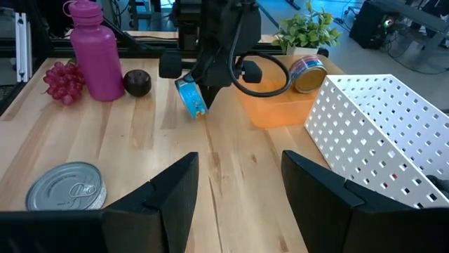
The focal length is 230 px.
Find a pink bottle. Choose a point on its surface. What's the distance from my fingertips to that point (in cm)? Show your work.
Where the fingertips would meet: pixel (245, 163), depth ≈ 10.9 cm
Pink bottle: pixel (92, 38), depth ≈ 39.1 cm
Forward = object depth - fingertip depth = 39.1 - 10.9 = 28.2 cm
Right of the fingertips ≈ -23.6 cm
Down from the fingertips ≈ -16.6 cm
Total distance = √(forward² + right² + down²) = √(28.2² + (-23.6)² + (-16.6)²) = 40.3 cm
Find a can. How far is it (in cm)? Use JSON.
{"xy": [69, 189], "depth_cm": 29.5}
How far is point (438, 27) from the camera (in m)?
2.437
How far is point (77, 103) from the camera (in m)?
0.460
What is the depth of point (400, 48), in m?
2.867
